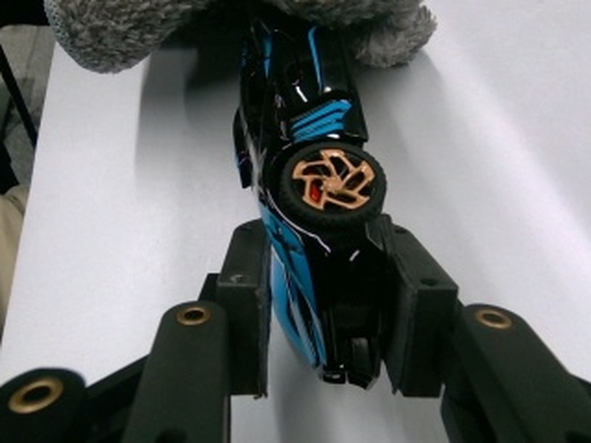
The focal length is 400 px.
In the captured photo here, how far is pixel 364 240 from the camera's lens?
80mm

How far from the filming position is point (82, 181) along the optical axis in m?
0.17

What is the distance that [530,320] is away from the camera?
0.14 m

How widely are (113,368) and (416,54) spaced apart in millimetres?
206

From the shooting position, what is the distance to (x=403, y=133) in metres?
0.19

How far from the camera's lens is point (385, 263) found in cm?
8.3

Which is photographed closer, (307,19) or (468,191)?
(307,19)

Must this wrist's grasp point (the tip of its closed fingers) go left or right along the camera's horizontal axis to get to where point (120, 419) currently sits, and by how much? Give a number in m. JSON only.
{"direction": "left", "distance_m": 0.031}

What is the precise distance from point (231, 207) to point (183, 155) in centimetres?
3.7

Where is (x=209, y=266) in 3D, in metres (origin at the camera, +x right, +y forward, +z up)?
(-0.032, 0.147, -0.017)

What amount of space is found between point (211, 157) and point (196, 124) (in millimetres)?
23

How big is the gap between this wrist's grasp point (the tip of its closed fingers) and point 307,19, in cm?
6.4

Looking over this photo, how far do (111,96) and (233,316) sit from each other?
17.0 cm

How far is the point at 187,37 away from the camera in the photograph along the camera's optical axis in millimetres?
229

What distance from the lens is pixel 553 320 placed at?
0.14 meters

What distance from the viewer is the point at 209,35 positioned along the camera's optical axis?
9.05 inches

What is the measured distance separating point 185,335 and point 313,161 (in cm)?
4.2

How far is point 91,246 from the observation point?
0.493 ft

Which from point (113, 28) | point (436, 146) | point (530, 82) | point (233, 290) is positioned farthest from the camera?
point (530, 82)

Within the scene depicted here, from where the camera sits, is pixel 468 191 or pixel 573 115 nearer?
pixel 468 191

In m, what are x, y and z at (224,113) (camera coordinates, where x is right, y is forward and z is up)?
(-0.035, 0.193, 0.052)

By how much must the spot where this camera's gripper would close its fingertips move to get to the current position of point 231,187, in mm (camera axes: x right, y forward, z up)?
(-31, 55, 21)

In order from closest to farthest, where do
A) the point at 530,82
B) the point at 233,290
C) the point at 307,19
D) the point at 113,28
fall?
the point at 233,290 < the point at 307,19 < the point at 113,28 < the point at 530,82

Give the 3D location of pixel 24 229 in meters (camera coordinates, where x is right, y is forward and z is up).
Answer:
(-0.107, 0.154, -0.003)

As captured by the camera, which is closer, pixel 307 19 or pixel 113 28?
pixel 307 19

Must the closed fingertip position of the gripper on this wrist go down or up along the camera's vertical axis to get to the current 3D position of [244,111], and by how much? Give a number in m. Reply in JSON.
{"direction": "up", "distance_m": 0.041}

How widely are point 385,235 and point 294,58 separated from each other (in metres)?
0.05
